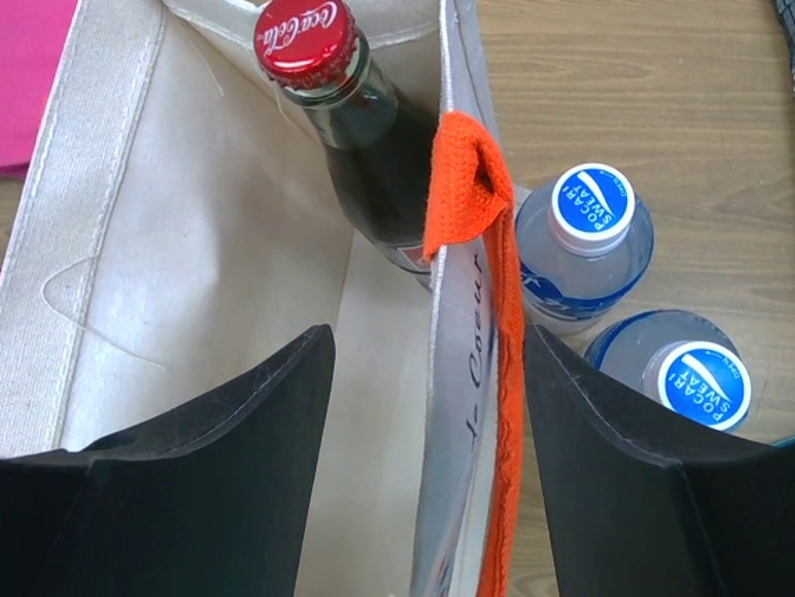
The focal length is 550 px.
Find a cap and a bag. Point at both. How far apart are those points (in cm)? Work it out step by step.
Cap: at (307, 31), depth ≈ 13.9 cm
Bag: at (183, 239), depth ≈ 23.1 cm
Offset across the image ≈ 9.1 cm
Depth offset = 23.1 - 13.9 = 9.2 cm
Straight-line distance = √(offset across the image² + depth offset²) = √(9.1² + 9.2²) = 12.9 cm
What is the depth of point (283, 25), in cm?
14.1
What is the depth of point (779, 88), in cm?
39.8
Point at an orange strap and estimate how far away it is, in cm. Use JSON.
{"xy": [469, 195], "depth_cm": 14.7}
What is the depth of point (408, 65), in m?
0.205
